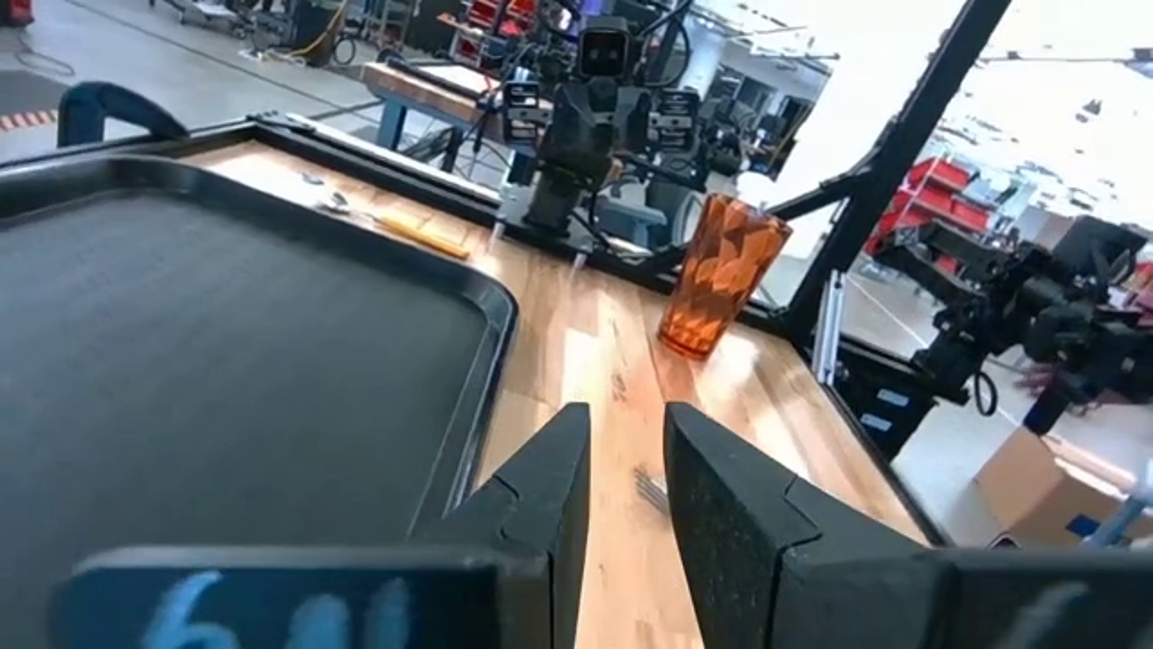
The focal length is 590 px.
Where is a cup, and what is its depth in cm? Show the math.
Position in the image: (743, 235)
Opposite edges: (682, 264), (748, 294)
Apparent size = √((748 − 682)² + (294 − 264)²) = 72 px
Actual size ≈ 7.3 cm
Distance = focal length × actual size / apparent size = 590 × 7.3 / 72 = 59.8 cm
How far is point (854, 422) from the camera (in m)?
0.62
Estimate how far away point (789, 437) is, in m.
0.54
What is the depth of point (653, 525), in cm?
35.8
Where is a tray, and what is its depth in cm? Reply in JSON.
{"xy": [254, 352], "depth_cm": 35.8}
